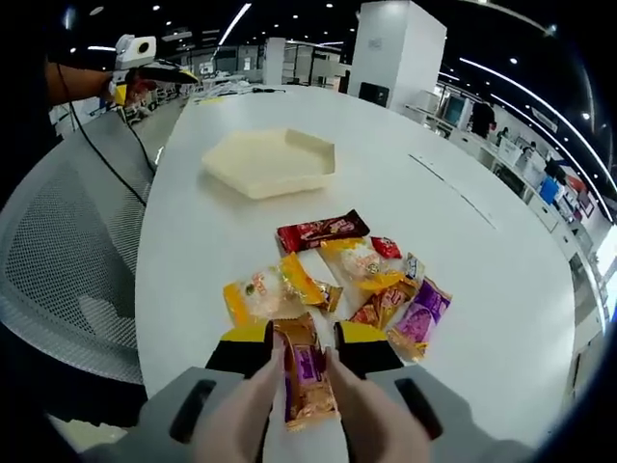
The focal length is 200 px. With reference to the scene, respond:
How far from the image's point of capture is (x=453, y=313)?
0.161 metres

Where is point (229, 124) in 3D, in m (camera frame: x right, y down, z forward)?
(-0.210, -0.301, 0.479)

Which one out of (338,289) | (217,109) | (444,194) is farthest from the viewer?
(217,109)

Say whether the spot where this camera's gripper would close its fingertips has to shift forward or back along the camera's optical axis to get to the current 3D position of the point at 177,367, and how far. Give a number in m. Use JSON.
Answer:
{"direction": "back", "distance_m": 0.019}

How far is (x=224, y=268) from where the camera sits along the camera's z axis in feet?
0.587

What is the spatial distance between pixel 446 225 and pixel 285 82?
690.2 centimetres

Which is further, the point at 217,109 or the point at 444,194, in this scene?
the point at 217,109

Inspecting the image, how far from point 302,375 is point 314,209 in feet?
0.625

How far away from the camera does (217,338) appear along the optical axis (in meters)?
0.133

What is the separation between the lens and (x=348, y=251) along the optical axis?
191 millimetres

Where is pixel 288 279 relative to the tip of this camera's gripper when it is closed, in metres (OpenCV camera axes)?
(-0.024, -0.020, 0.029)

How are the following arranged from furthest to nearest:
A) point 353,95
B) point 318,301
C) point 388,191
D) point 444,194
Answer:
1. point 353,95
2. point 444,194
3. point 388,191
4. point 318,301

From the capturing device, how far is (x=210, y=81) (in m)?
3.615

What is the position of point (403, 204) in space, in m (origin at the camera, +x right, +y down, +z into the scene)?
(0.150, -0.045, 0.285)

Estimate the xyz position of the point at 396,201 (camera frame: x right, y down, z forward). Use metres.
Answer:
(0.140, -0.050, 0.288)

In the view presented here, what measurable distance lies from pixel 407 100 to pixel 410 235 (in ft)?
10.233

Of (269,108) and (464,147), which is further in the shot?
(464,147)

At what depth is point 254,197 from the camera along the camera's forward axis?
0.237 m

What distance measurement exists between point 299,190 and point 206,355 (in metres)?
0.214

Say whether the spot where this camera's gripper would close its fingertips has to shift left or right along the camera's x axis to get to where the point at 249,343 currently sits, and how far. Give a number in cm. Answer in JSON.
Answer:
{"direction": "left", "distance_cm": 3.6}

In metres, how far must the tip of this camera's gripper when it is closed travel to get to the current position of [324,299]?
0.023

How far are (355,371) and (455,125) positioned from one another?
8.483ft

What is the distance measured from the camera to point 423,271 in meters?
0.192

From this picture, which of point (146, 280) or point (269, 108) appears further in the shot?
point (269, 108)

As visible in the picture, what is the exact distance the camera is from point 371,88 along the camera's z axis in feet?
7.058

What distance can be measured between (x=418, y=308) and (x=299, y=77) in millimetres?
6941

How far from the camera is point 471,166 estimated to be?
1.825 ft
